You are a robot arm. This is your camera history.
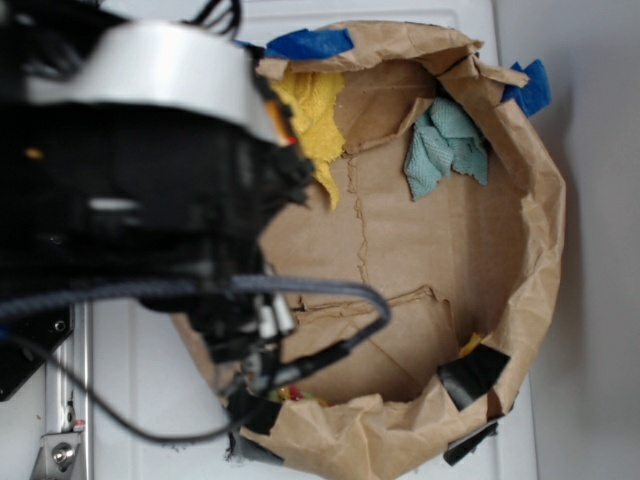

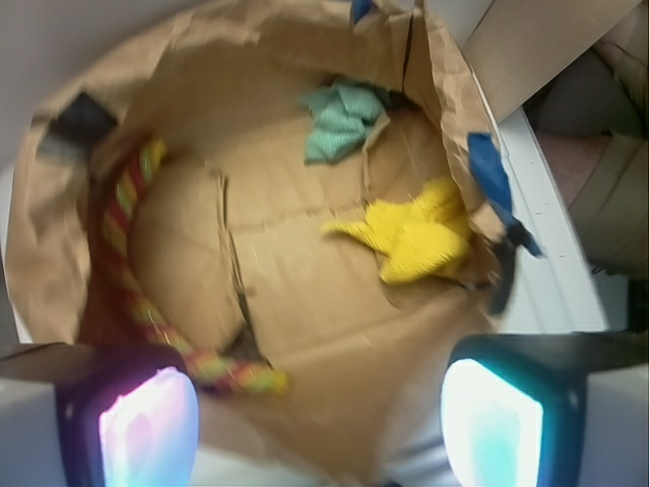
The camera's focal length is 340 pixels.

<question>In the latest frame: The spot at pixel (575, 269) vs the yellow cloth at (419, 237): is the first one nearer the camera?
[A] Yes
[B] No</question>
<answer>B</answer>
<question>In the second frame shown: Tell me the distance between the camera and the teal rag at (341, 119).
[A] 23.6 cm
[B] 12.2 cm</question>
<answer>A</answer>
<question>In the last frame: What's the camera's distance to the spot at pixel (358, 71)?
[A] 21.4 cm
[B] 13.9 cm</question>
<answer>A</answer>
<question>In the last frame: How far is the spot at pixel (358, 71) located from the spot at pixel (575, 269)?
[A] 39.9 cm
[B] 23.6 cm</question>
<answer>B</answer>
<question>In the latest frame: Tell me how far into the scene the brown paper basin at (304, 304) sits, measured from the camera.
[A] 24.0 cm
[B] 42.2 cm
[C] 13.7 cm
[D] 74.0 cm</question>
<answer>A</answer>
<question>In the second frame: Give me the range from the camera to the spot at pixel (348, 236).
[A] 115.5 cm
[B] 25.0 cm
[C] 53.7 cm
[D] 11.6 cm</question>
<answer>B</answer>
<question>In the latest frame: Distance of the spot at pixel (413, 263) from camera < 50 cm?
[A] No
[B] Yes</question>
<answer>B</answer>
